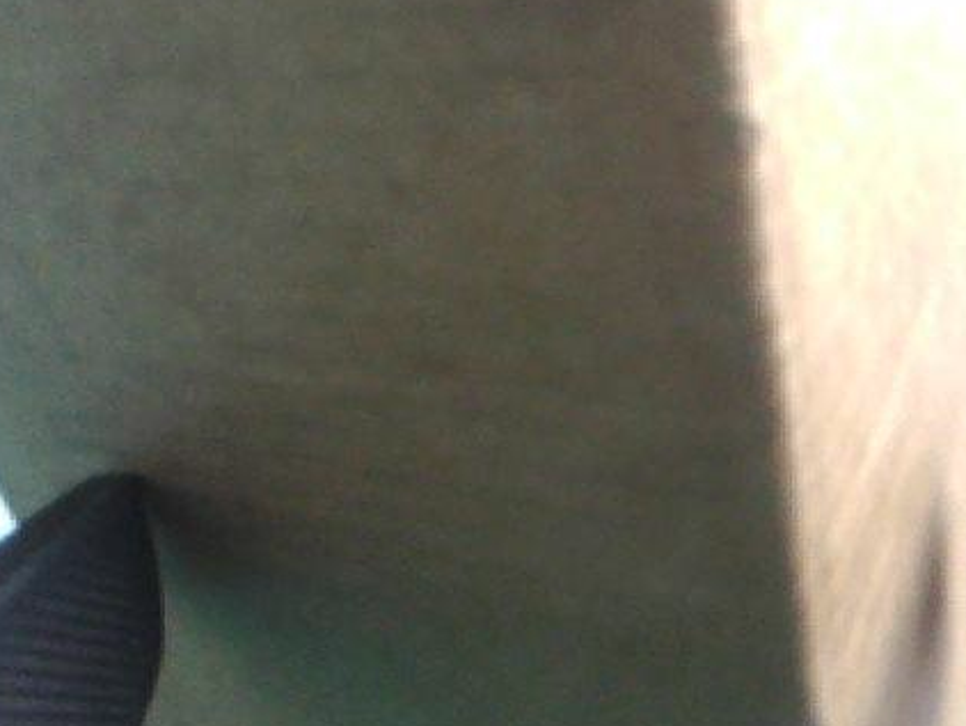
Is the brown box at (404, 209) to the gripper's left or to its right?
left
